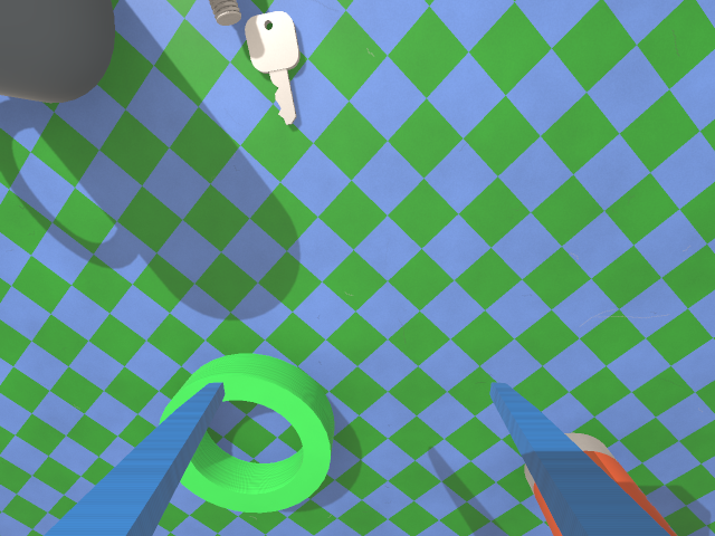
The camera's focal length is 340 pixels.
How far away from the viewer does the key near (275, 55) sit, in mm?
It's about 167 mm away.
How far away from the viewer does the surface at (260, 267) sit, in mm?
It's about 205 mm away.
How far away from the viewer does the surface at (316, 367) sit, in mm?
It's about 226 mm away.
